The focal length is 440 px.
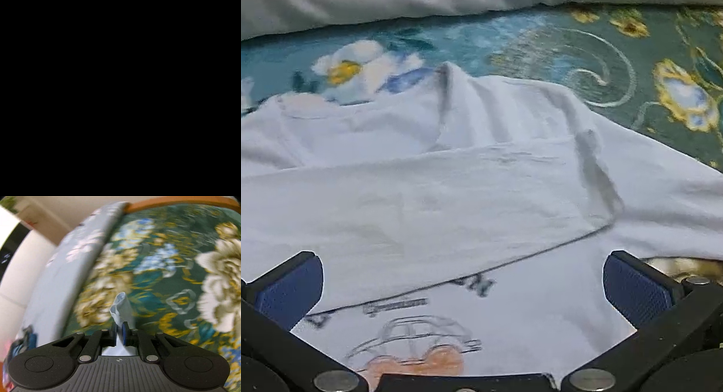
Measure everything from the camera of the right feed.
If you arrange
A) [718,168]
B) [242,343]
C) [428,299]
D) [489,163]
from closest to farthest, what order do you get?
[242,343] < [428,299] < [489,163] < [718,168]

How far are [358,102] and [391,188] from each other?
0.089 metres

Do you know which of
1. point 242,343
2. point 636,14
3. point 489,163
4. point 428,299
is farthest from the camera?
point 636,14

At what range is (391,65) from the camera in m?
0.373

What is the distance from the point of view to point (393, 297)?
302mm

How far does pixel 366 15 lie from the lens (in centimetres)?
36.5

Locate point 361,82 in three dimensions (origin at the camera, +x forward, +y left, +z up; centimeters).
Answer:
(36.4, 10.6, 9.8)

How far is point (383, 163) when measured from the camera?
0.333 m

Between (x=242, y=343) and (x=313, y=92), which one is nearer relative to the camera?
(x=242, y=343)

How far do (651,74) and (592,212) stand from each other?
17.2cm

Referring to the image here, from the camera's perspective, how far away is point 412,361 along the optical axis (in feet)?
0.945

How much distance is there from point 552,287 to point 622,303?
0.196 m

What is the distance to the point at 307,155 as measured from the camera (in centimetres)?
33.2

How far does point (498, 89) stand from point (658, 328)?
30.5 centimetres

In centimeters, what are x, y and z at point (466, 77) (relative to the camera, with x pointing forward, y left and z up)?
(35.8, 1.2, 9.9)

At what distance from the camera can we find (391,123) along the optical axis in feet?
1.150

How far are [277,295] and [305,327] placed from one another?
202 mm

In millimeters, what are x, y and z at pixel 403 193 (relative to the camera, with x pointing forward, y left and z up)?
(323, 58, 1)

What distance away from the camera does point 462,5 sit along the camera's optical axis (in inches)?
15.01

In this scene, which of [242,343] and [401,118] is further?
[401,118]

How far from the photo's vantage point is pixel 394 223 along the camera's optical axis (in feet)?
1.032

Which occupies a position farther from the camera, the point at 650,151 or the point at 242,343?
the point at 650,151

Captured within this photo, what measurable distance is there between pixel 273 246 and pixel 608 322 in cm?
25.6
